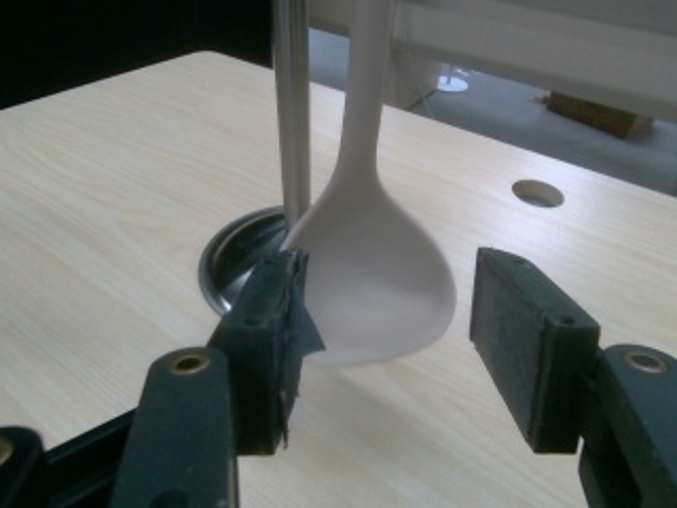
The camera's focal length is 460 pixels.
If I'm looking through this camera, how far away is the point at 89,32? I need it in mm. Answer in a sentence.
The distance from the camera to the point at 89,32 comes out to 892 mm.

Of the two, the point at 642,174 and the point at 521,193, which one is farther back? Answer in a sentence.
Of the point at 642,174 and the point at 521,193, the more distant from the viewpoint is the point at 642,174.

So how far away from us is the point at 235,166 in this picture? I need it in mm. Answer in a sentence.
The distance from the camera to the point at 235,166 is 452 mm.

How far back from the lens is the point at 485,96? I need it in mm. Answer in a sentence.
In camera coordinates, the point at 485,96 has a depth of 2376 mm.

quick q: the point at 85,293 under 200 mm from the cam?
No.

